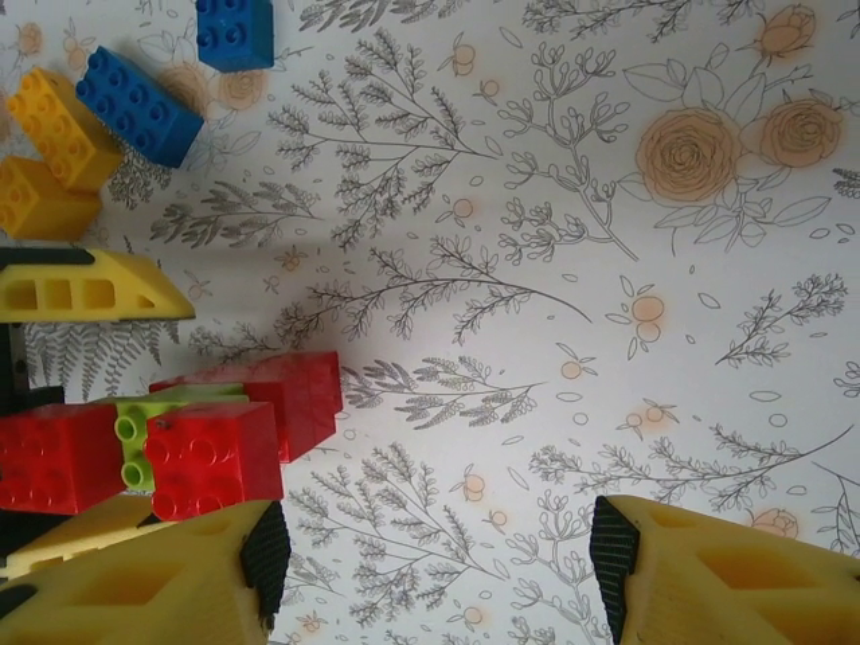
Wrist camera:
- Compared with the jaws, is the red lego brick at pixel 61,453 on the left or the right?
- Left for the red lego brick at pixel 61,453.
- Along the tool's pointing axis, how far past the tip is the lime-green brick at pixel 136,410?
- The lime-green brick at pixel 136,410 is 7.7 centimetres ahead.
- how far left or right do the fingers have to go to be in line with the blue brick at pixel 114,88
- Should be 16.5 centimetres left.
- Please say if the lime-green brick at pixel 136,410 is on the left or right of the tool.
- I'm going with left.
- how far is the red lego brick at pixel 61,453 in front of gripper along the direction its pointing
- Estimated 6.6 centimetres.
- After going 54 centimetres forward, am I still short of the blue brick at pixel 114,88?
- no
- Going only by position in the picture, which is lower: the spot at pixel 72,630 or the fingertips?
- The spot at pixel 72,630 is lower in the picture.
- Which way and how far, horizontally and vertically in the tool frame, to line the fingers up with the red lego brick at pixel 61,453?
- Move the gripper 12.2 centimetres left and 3.9 centimetres down.
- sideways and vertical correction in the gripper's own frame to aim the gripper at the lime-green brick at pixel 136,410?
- Go 10.1 centimetres left and 2.9 centimetres down.
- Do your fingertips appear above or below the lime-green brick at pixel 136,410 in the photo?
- The fingertips appear below the lime-green brick at pixel 136,410 in the photo.
